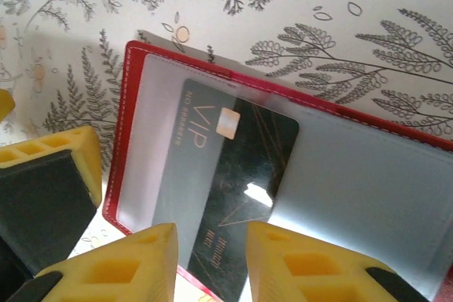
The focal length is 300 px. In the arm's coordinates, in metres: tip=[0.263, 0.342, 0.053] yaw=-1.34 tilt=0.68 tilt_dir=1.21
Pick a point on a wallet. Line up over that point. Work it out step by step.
Wallet: pixel (222, 147)
Where the gripper would land: (251, 208)
Error right in the picture: about -0.012 m
Error up in the picture: about 0.022 m
Picture right, in the arm's axes = (cos(yaw), sin(yaw)) = (cos(-1.34), sin(-1.34)) = (0.229, -0.973)
Picture up, in the arm's axes = (-sin(yaw), cos(yaw)) = (0.973, 0.229)
Move = error right * picture right + error up * picture up = -0.012 * (0.229, -0.973) + 0.022 * (0.973, 0.229) = (0.019, 0.017) m
New position = tip + move = (0.263, 0.342) + (0.019, 0.017) = (0.282, 0.359) m
Distance to move = sqrt(0.019^2 + 0.017^2) = 0.025 m
Already lined up (within 0.02 m)? 0.025 >= 0.02, so no
